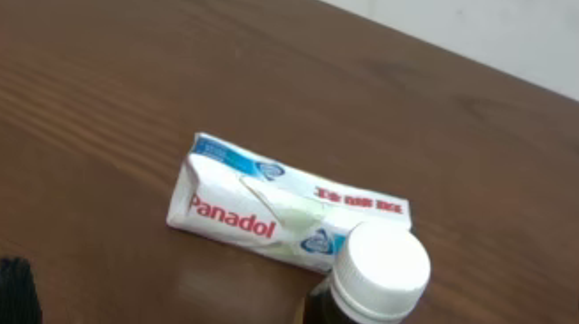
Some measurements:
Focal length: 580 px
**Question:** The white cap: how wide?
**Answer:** Just about 1.1 in.

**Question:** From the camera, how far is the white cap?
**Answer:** Depth: 7.2 in.

